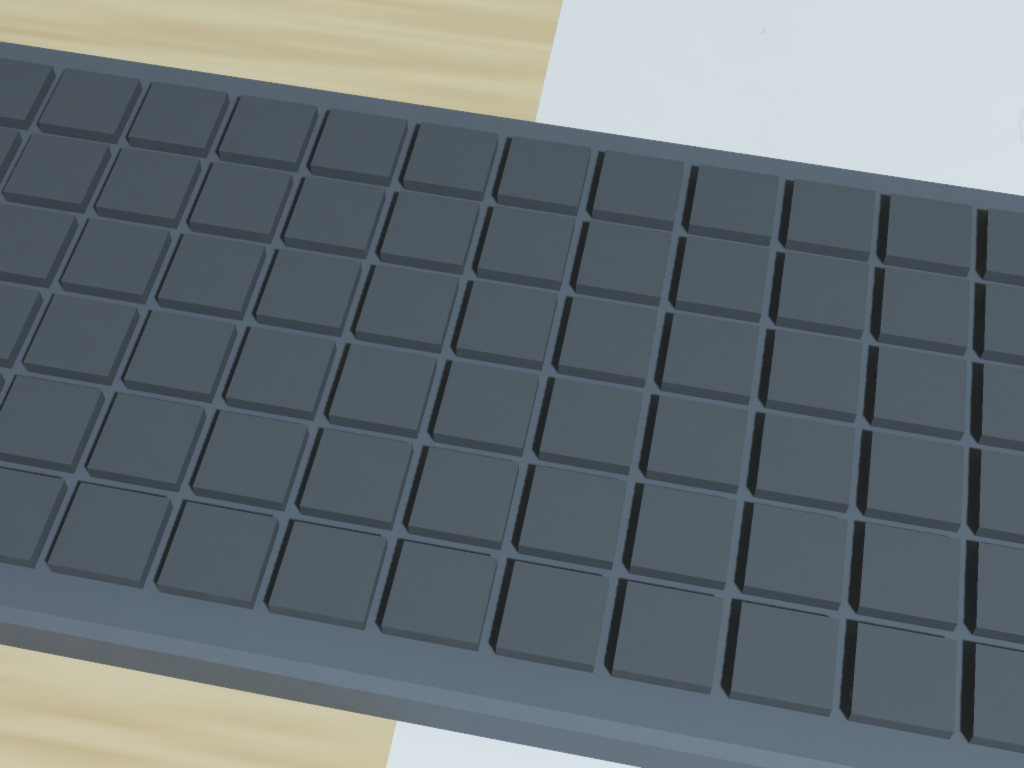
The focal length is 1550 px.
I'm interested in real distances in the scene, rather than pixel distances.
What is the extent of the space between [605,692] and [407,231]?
10.0 cm

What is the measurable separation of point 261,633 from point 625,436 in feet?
0.234

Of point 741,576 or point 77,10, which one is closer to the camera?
point 741,576

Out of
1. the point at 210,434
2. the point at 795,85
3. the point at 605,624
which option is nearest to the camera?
the point at 605,624

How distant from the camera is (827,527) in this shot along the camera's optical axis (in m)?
0.262

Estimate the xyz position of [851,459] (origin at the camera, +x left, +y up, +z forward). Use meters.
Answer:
(-0.059, -0.013, 0.270)

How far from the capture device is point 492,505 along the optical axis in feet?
0.866

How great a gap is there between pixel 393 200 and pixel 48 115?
0.074 meters

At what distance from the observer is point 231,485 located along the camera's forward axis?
0.265 metres

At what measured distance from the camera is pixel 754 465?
27.2cm

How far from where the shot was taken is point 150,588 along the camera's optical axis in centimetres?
25.7

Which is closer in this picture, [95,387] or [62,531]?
[62,531]

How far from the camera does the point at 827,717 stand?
0.807ft

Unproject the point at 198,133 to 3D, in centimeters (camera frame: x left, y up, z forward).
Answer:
(6.3, 5.1, 31.2)

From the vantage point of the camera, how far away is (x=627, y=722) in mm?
245

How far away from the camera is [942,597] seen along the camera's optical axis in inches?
10.03

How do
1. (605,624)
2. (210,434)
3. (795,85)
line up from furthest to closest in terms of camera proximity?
1. (795,85)
2. (210,434)
3. (605,624)

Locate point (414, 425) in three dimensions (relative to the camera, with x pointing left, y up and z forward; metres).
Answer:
(0.017, -0.007, 0.273)

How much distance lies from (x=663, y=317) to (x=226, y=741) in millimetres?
110

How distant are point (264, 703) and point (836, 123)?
0.177m

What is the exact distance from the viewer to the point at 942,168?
333 mm
